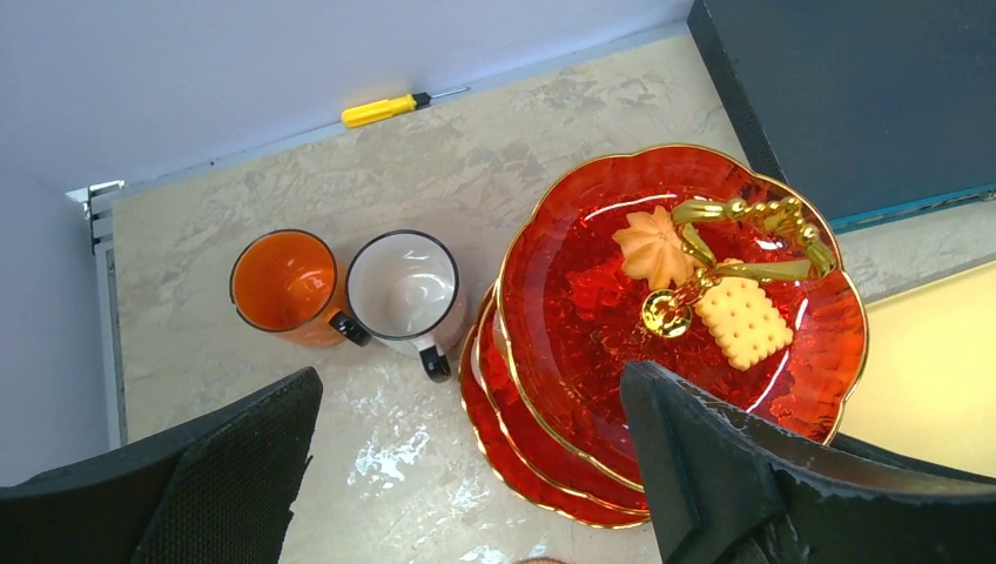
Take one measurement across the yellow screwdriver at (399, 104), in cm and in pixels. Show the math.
Actual span ≈ 14.6 cm
Opposite edges: (341, 120), (469, 87)
Span in pixels = √((469 - 341)² + (120 - 87)²) = 132 px
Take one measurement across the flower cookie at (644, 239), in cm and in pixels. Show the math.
Actual span ≈ 3.8 cm
Opposite edges: (629, 214), (671, 282)
Span in pixels = √((671 - 629)² + (282 - 214)²) = 80 px
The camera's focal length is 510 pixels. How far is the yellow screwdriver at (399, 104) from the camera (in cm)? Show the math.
Depth = focal length · actual span / span in pixels = 510 · 14.6 / 132 = 56.4 cm
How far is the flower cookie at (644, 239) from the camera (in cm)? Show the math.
Depth = focal length · actual span / span in pixels = 510 · 3.8 / 80 = 24.2 cm
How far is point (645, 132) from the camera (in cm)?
53.0
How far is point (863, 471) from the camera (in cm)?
6.6
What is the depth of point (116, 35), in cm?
41.2
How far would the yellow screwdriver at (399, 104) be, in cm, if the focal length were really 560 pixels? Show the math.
Depth = focal length · actual span / span in pixels = 560 · 14.6 / 132 = 61.9 cm
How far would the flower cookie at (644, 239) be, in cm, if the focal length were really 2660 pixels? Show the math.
Depth = focal length · actual span / span in pixels = 2660 · 3.8 / 80 = 126.3 cm
